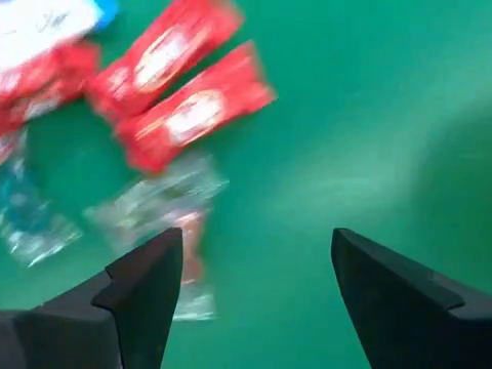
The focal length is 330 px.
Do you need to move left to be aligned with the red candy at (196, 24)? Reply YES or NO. YES
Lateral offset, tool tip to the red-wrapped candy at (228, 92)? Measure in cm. Probably 1.3 centimetres to the left.
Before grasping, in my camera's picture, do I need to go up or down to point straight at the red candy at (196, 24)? It's up.
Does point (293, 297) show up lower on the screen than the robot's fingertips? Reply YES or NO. YES.
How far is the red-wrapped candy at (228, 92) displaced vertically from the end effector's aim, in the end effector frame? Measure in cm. Move 4.1 centimetres up.
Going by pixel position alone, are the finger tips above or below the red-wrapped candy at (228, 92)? In the photo, the finger tips are below the red-wrapped candy at (228, 92).
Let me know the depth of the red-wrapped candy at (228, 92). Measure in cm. 18.9 centimetres from the camera.
